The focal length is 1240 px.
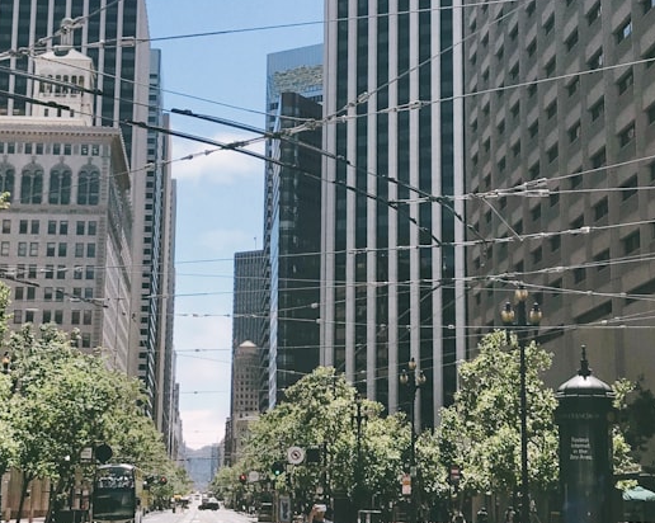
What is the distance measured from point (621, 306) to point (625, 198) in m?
5.70

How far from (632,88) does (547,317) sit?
1980 cm

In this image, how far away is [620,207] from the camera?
212 ft

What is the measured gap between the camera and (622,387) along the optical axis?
56151 millimetres

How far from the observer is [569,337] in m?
71.8

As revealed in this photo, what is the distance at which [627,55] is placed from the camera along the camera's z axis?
214 ft

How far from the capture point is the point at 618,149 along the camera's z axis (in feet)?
217

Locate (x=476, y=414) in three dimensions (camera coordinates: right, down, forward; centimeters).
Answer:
(723, 740, 5987)

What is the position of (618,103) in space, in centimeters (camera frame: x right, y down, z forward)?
(1609, -872, 6694)

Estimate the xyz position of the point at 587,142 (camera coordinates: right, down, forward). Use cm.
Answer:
(1518, -693, 7114)

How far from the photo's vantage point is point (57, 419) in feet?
243

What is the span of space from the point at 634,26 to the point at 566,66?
11.2 meters

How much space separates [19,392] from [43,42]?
6624cm

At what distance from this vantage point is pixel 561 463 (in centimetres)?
3163

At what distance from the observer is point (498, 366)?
61801 mm

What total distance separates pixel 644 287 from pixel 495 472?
1431 centimetres

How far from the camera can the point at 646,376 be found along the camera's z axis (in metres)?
59.5

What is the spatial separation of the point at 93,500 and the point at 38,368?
28.2 ft
